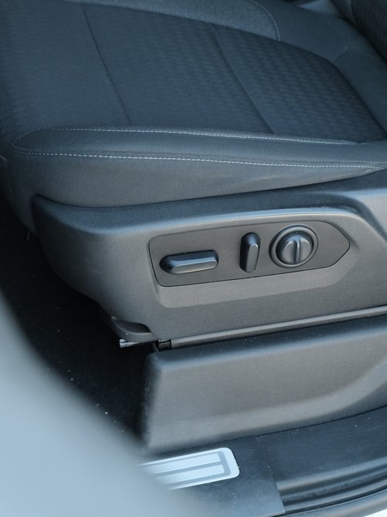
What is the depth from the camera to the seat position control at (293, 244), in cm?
129.4
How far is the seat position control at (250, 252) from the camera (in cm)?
128.0
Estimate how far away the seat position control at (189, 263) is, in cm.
126.3
